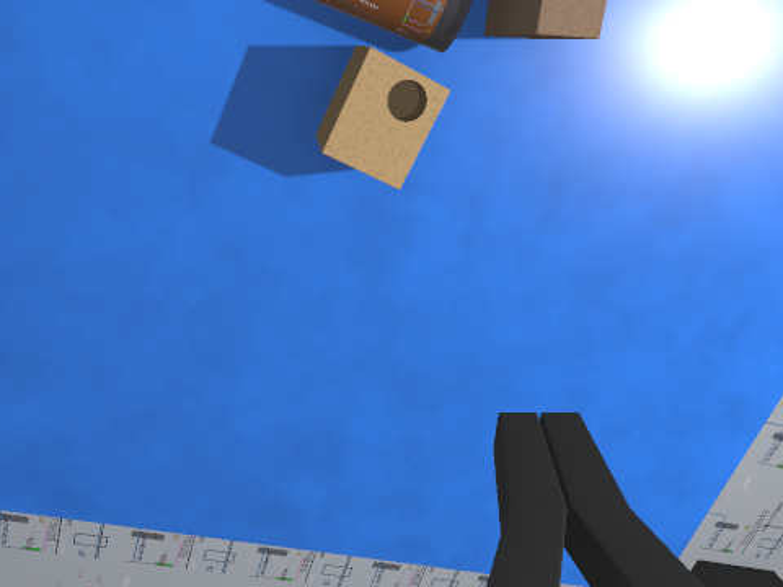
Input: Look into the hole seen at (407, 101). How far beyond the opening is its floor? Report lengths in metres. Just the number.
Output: 0.024
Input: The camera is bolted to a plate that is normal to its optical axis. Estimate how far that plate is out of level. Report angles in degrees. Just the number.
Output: 25
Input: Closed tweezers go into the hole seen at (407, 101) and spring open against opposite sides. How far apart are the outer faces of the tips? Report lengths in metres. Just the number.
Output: 0.025
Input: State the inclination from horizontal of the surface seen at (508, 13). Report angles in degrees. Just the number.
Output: 90
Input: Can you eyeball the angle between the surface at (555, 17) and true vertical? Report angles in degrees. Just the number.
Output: 90
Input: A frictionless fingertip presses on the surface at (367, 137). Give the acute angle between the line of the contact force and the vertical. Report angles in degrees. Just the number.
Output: 0
